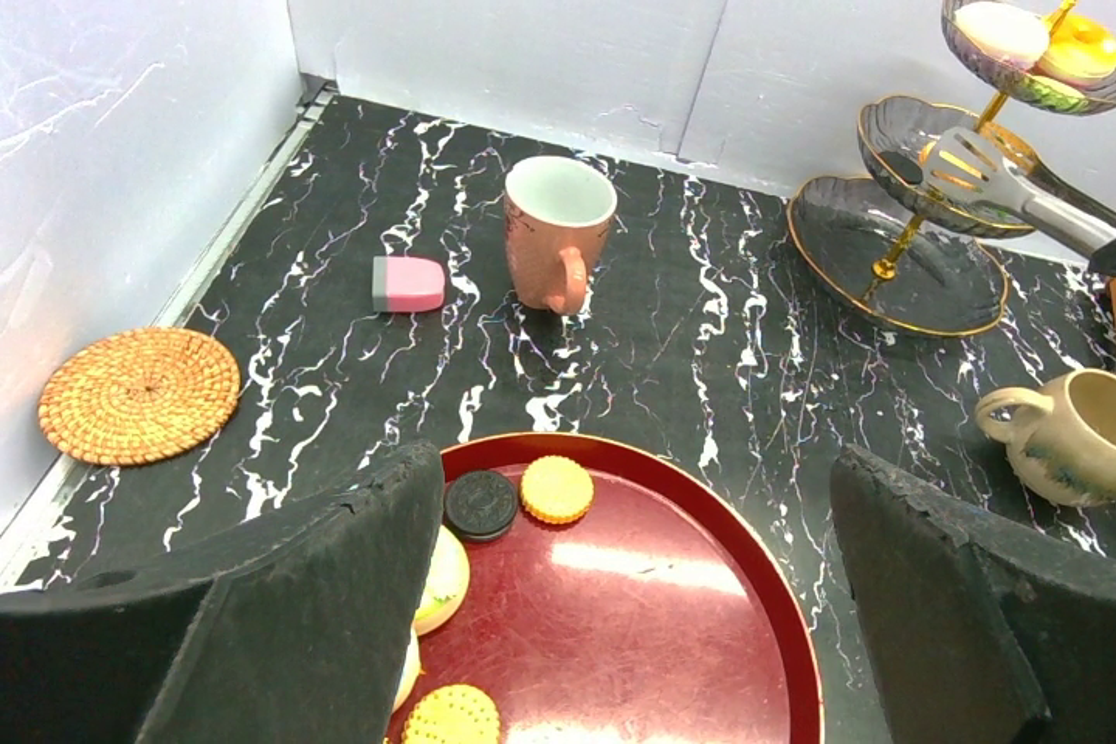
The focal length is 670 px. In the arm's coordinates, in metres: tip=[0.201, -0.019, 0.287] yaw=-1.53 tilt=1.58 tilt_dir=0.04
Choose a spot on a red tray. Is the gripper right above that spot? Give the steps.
Red tray: at (626, 631)
Going straight down, the gripper lands at: (514, 734)
Error right in the picture: about 0.059 m
Error up in the picture: about 0.060 m
Picture right, in the arm's axes = (cos(yaw), sin(yaw)) = (cos(-1.53), sin(-1.53)) = (0.041, -0.999)
Picture up, in the arm's axes = (-sin(yaw), cos(yaw)) = (0.999, 0.041)
Move = error right * picture right + error up * picture up = 0.059 * (0.041, -0.999) + 0.060 * (0.999, 0.041) = (0.062, -0.056) m
Target = tip + move = (0.201, -0.019) + (0.062, -0.056) = (0.263, -0.075) m
Length of the move = sqrt(0.062^2 + (-0.056)^2) = 0.084 m
Lined up (within 0.02 m)? 0.084 >= 0.02, so no
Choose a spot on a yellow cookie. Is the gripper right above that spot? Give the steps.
Yellow cookie: at (554, 481)
Going straight down, the gripper lands at: (514, 734)
Error right in the picture: about 0.006 m
Error up in the picture: about 0.148 m
Picture right, in the arm's axes = (cos(yaw), sin(yaw)) = (cos(-1.53), sin(-1.53)) = (0.041, -0.999)
Picture up, in the arm's axes = (-sin(yaw), cos(yaw)) = (0.999, 0.041)
Move = error right * picture right + error up * picture up = 0.006 * (0.041, -0.999) + 0.148 * (0.999, 0.041) = (0.148, 0.000) m
Target = tip + move = (0.201, -0.019) + (0.148, 0.000) = (0.349, -0.019) m
Length of the move = sqrt(0.148^2 + 0.000^2) = 0.148 m
Lined up (within 0.02 m)? 0.148 >= 0.02, so no
